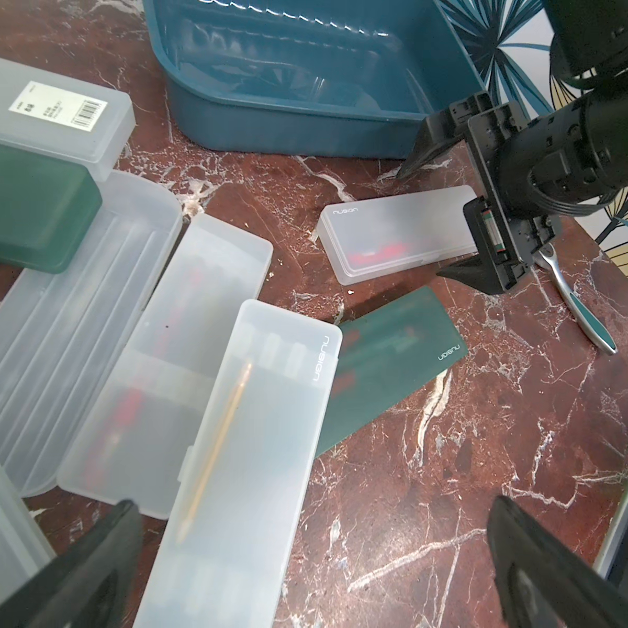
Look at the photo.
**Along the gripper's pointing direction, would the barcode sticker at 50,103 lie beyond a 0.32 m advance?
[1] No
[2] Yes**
1

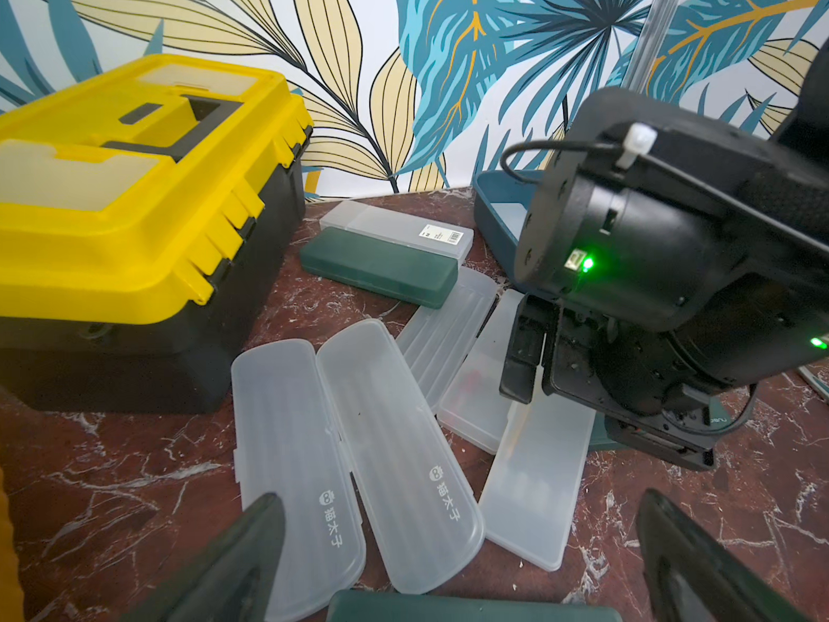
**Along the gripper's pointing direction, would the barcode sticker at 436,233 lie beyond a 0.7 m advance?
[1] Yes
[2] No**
2

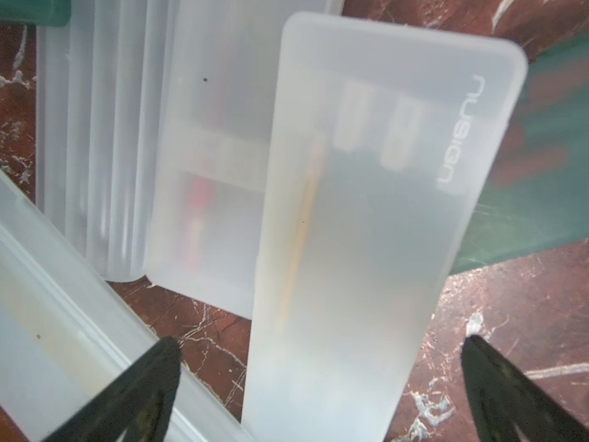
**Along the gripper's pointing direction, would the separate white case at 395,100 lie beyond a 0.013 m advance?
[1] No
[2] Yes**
2

